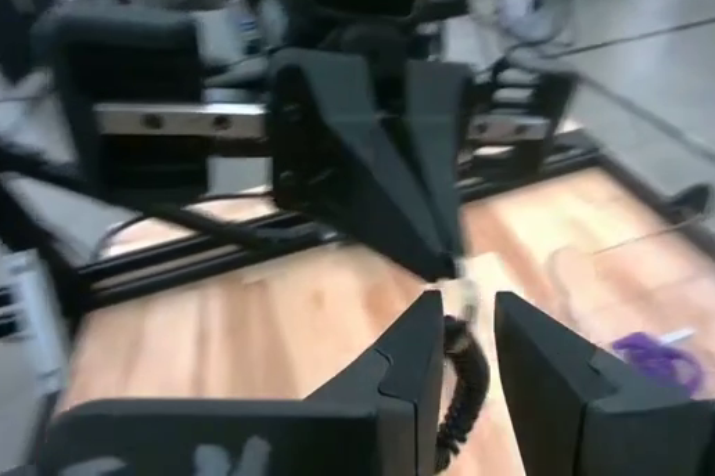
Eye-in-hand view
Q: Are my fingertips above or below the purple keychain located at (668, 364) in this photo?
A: Above
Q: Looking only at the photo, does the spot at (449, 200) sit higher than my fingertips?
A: Yes
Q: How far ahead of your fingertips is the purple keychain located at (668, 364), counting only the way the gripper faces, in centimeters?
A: Approx. 25 cm
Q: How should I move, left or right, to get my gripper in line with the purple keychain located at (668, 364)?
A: Right
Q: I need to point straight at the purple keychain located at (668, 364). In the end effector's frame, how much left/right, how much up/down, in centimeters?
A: 21 cm right, then 21 cm down
